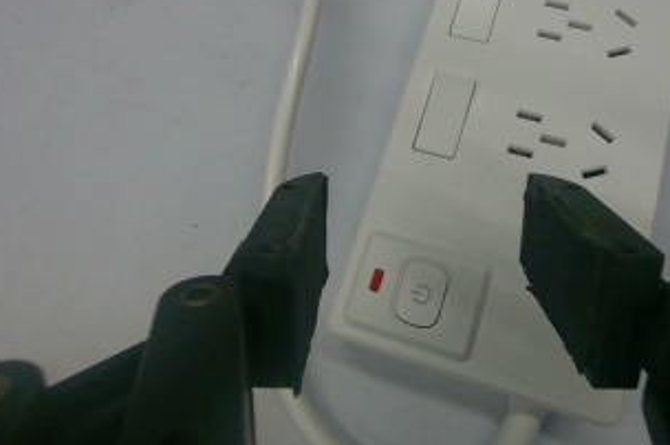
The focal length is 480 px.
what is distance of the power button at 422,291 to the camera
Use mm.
~139 mm
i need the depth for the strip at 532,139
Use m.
~0.15 m
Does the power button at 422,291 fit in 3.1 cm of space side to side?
Yes
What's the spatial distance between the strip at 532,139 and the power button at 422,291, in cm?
~6 cm
